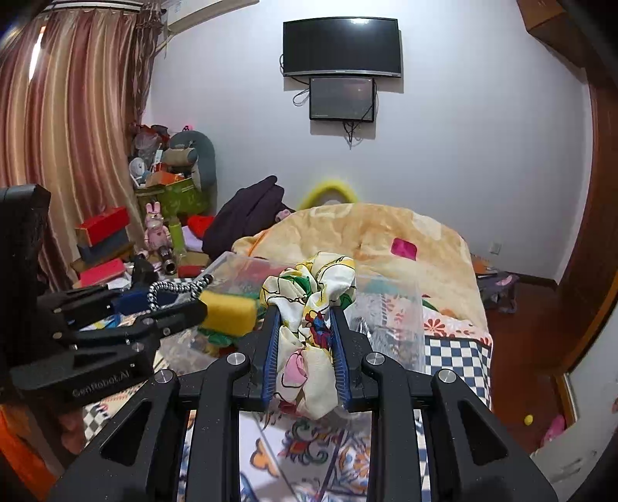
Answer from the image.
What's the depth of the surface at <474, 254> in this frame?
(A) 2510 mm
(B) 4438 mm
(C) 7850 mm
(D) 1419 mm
D

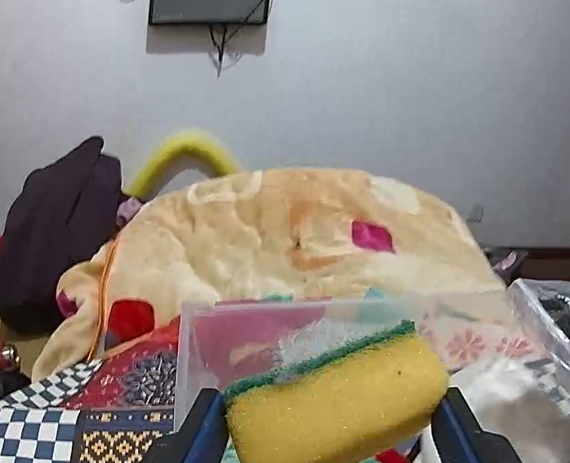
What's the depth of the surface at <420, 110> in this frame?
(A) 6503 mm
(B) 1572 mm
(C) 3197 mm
B

